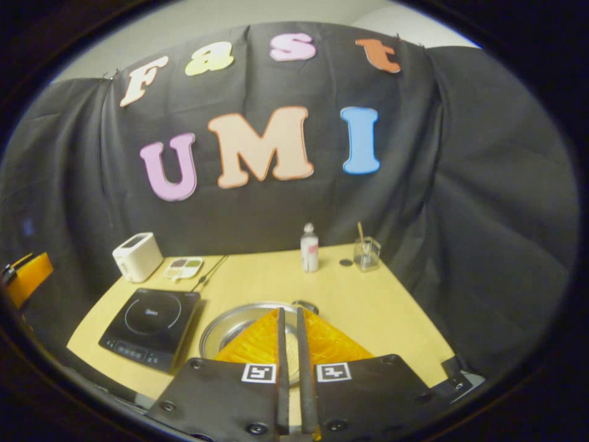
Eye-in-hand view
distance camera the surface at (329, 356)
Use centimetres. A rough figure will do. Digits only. 8
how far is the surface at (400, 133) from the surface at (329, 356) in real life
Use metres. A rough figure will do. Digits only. 0.89
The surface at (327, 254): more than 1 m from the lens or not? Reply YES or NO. NO
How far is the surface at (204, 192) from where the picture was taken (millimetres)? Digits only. 712
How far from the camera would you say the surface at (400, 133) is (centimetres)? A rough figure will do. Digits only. 67
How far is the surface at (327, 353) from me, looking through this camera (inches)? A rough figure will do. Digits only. 3
